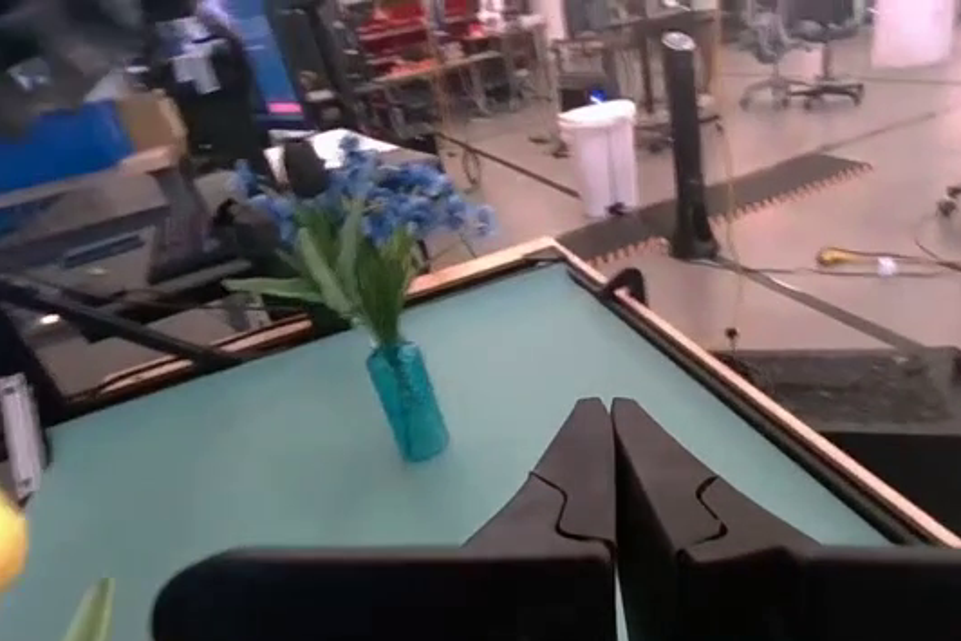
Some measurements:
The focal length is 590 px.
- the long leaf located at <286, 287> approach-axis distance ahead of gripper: 34cm
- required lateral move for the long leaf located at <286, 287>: left
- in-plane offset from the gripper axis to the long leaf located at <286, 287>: left by 22cm / down by 8cm
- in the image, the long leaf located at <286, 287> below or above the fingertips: above
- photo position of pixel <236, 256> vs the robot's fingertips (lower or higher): higher
